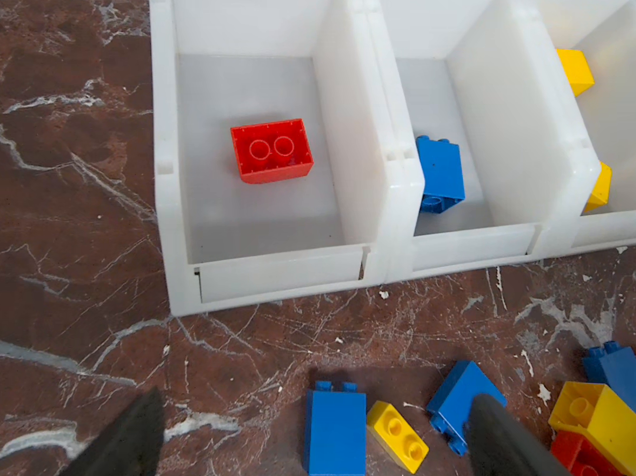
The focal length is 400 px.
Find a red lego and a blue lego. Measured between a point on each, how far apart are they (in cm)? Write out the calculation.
Red lego: pixel (270, 147), depth ≈ 25.5 cm
Blue lego: pixel (466, 382), depth ≈ 24.2 cm
Offset across the image ≈ 18.2 cm
Depth offset = 25.5 − 24.2 = 1.3 cm
Distance = √(offset across the image² + depth offset²) = √(18.2² + 1.3²) = 18.2 cm
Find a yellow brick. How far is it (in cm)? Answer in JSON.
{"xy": [388, 426], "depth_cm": 21.6}
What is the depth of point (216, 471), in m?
0.209
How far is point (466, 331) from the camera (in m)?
0.270
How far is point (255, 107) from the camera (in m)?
0.282
